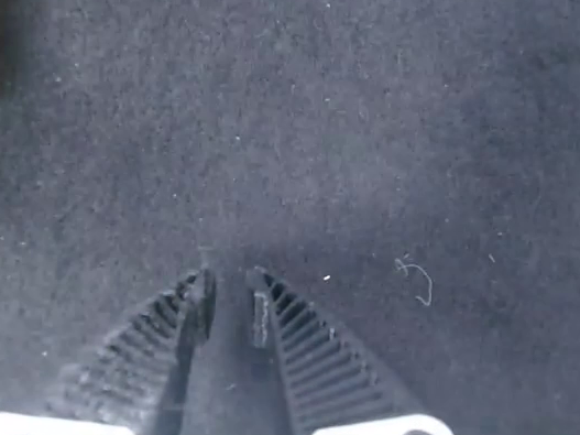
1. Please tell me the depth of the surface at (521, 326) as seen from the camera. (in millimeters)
151 millimeters
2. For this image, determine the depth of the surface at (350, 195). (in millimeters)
148 millimeters
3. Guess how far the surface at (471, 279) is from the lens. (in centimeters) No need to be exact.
15 centimeters
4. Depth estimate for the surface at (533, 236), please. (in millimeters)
153 millimeters
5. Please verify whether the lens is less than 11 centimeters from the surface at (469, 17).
no
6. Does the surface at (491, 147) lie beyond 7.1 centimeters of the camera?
yes
